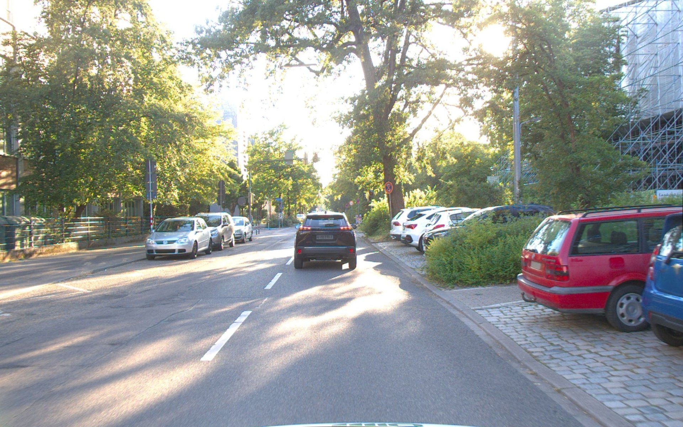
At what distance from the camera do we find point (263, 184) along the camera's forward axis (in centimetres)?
7619

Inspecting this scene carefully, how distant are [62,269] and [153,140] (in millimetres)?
8182

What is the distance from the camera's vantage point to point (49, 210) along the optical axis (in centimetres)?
2645

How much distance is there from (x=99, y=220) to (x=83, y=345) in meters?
28.2

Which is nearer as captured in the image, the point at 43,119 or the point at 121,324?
the point at 121,324

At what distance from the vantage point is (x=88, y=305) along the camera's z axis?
10.4 metres

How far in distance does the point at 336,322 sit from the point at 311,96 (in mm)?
25213

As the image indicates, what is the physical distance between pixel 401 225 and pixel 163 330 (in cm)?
1825

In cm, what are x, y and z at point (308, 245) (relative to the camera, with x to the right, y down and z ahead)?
(-103, 90, 1531)

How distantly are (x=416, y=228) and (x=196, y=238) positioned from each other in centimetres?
800

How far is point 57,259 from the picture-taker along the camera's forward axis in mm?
20654

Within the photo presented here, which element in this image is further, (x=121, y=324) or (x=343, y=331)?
(x=121, y=324)

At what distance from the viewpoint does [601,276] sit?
6.76 metres

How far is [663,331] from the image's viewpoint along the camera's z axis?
6363mm

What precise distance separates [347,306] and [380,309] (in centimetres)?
63

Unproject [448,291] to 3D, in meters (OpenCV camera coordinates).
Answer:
(2.04, 1.56, 11.52)

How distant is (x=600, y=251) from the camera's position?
7.21 metres

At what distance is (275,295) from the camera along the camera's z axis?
10.9 metres

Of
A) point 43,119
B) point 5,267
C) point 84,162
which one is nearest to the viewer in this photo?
point 5,267

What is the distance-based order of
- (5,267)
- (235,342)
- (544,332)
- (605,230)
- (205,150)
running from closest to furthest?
(235,342), (544,332), (605,230), (5,267), (205,150)

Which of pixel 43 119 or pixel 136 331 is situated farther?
pixel 43 119

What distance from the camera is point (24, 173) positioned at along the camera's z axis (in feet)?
93.6

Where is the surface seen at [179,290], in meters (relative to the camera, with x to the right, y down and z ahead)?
(-3.51, 1.60, 12.01)
